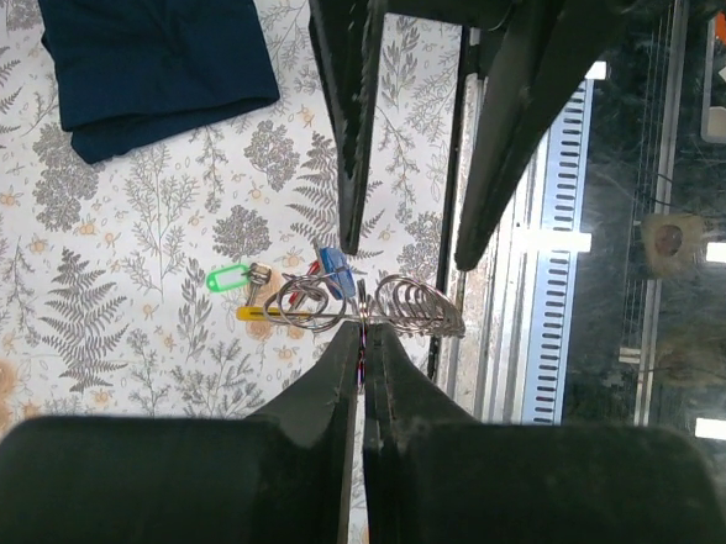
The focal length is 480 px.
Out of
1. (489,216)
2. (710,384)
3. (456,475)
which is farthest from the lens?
(710,384)

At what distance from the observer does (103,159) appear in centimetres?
51.3

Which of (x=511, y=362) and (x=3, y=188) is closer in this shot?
(x=511, y=362)

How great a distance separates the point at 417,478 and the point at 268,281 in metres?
0.485

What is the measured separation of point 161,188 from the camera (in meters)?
0.515

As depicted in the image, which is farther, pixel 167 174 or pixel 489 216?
pixel 167 174

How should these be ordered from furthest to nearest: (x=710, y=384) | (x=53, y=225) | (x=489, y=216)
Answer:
(x=53, y=225) → (x=710, y=384) → (x=489, y=216)

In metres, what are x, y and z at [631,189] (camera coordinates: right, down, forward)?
(0.274, -0.085, 0.481)

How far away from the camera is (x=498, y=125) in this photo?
4.66 inches

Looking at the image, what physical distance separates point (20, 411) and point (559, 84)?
2.046ft

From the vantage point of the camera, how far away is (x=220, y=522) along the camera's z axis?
1.15 inches

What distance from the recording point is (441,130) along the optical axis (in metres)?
0.495

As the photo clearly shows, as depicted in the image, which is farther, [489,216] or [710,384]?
[710,384]

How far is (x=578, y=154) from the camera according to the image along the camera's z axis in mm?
485

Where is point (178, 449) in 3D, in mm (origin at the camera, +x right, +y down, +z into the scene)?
(-12, 12, 32)

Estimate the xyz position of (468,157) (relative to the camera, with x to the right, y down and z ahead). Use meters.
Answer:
(0.110, -0.119, 0.495)

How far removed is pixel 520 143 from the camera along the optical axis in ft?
0.374

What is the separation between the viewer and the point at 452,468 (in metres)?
0.031

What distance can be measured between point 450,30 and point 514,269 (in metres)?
0.259

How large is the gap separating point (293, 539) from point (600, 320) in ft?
1.652

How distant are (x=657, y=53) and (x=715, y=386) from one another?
0.345 metres

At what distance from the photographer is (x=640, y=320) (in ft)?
1.573

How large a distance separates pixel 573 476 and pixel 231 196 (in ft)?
1.678
